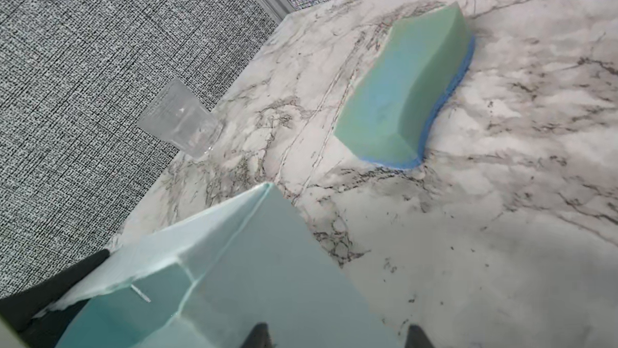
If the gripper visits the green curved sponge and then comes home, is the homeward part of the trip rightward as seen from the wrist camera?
no
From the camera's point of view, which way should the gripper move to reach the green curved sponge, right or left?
right
